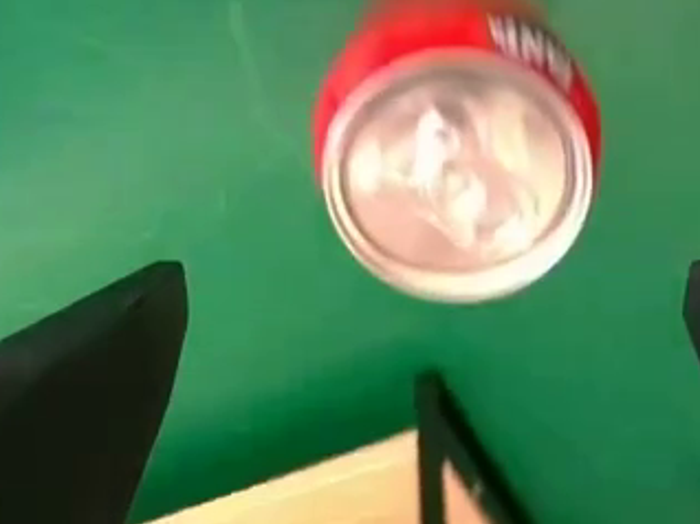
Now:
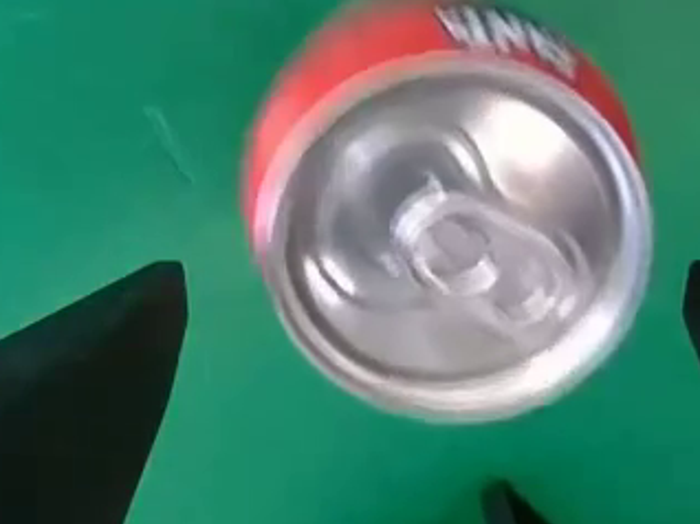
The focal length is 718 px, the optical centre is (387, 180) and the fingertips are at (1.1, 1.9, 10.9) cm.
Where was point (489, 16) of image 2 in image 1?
[523, 29]
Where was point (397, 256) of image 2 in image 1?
[414, 178]
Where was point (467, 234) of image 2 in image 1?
[462, 171]
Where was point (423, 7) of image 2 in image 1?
[478, 8]
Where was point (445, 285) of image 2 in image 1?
[439, 202]
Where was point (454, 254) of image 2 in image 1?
[450, 183]
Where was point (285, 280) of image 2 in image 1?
[336, 168]
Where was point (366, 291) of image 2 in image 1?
[385, 193]
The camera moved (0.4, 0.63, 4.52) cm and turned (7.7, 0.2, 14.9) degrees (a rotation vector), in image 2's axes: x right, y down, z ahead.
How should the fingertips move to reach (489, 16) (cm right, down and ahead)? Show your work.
Same point in image 1: (523, 29)
Lens distortion: small
Corrected for the turn = (523, 29) rotated by (-7.7, -0.2, -14.9) degrees = (487, 98)
Parallax in y = 98 - 16 = 82 px
Pixels from centre = 98 - 180 = -82 px
Depth = (focal length · move down - pixels from centre · move ahead) / parallax = (718 · 0.63 - (-82) · 4.52) / 82 = (452.34 - (-370.64)) / 82 = 822.98 / 82 = 10.0 cm
Right of the camera = (x - centre x) · depth / focal length = (489 - 387) · 10.0 / 718 = 1.4 cm
Down from the camera = (y - centre y) · depth / focal length = (16 - 180) · 10.0 / 718 = -2.3 cm
Offset = (right, down, depth) - fingertips = (1.4, -2.3, 10.0) - (1.1, 1.9, 10.9) = (0.3, -4.2, -0.9) cm
Between the fingers? no
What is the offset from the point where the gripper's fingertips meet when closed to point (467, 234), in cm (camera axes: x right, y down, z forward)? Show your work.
Same point in image 1: (462, 171)
Lens distortion: small
Corrected for the turn = (462, 171) rotated by (-7.7, -0.2, -14.9) degrees = (468, 248)
Parallax in y = 248 - 234 = 14 px
Pixels from centre = 248 - 180 = 68 px
Depth = (focal length · move down - pixels from centre · move ahead) / parallax = (718 · 0.63 - 68 · 4.52) / 14 = (452.34 - 307.36) / 14 = 144.98 / 14 = 10.4 cm
Right of the camera = (x - centre x) · depth / focal length = (467 - 387) · 10.4 / 718 = 1.2 cm
Down from the camera = (y - centre y) · depth / focal length = (234 - 180) · 10.4 / 718 = 0.8 cm
Offset = (right, down, depth) - fingertips = (1.2, 0.8, 10.4) - (1.1, 1.9, 10.9) = (0.1, -1.1, -0.5) cm
Between the fingers? maybe
